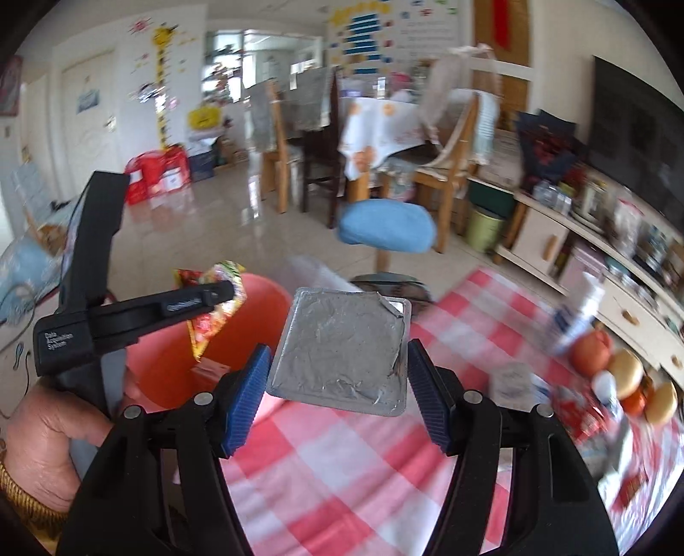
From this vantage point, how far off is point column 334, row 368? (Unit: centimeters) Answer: Close to 11.1 cm.
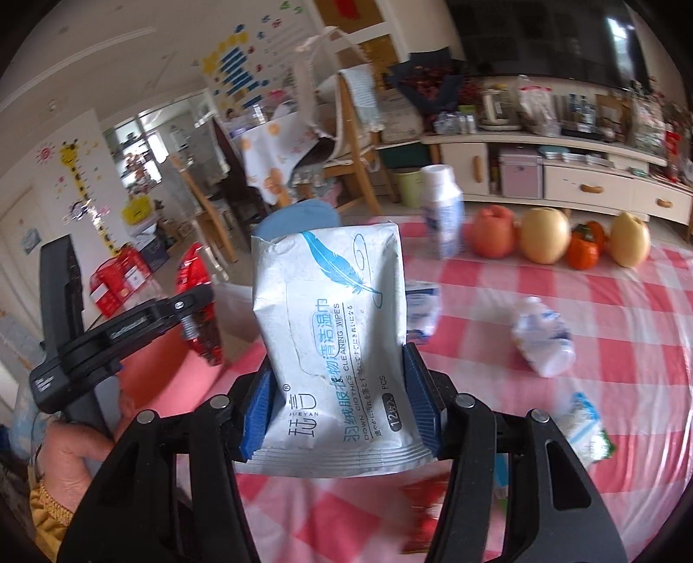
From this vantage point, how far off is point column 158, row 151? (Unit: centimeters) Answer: Close to 328.9 cm.
